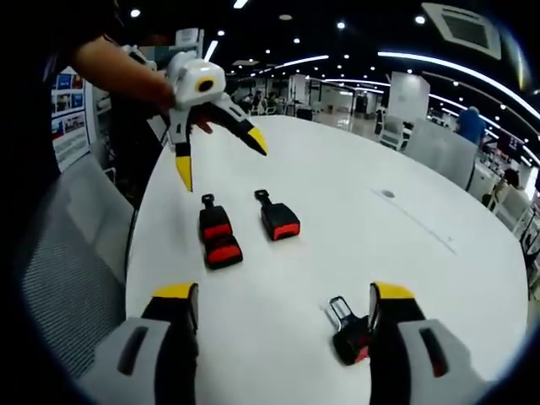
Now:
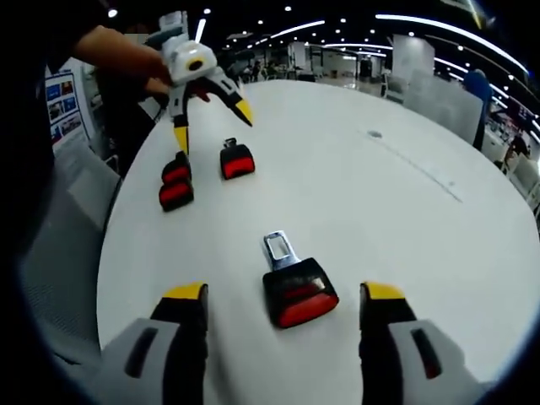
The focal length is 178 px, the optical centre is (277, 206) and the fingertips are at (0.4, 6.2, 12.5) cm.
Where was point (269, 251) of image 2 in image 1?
[335, 312]
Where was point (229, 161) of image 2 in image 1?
[279, 224]
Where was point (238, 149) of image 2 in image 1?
[282, 209]
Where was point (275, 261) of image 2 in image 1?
[341, 320]
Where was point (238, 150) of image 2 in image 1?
[283, 210]
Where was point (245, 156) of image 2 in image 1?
[293, 221]
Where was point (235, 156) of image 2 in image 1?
[282, 219]
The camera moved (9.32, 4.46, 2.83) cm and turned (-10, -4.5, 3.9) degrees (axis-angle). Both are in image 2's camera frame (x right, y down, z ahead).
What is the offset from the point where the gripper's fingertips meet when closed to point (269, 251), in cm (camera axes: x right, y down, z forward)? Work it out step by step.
Match in image 1: (335, 312)
Lens distortion: too large to triangulate
Depth by eye ≈ 16.1 cm
Right of the camera ≈ -0.7 cm
Down from the camera ≈ 4.3 cm
Offset = (right, down, depth) − fingertips = (-0.7, 4.3, 16.1) − (0.4, 6.2, 12.5) = (-1.1, -1.9, 3.6) cm
Is that point where the fingertips would close? no
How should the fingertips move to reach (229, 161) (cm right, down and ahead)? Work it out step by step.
Match in image 1: (279, 224)
Lens distortion: small
Without the rotation = (279, 224) rotated by (10, 4.5, -3.9) degrees = (293, 192)
Parallax in x = 293 − 229 = 64 px
Pixels from centre = 293 − 277 = 16 px
Depth = (focal length × move right − pixels from centre × move ahead) ÷ parallax = (178 × 9.32 − 16 × 2.83) ÷ 64 = (1658.96 − 45.28) ÷ 64 = 1613.68 ÷ 64 = 25.2 cm
Right of the camera ≈ -7.1 cm
Down from the camera ≈ -6.6 cm
Offset = (right, down, depth) − fingertips = (-7.1, -6.6, 25.2) − (0.4, 6.2, 12.5) = (-7.5, -12.8, 12.7) cm
Is that point where the fingertips would close? no
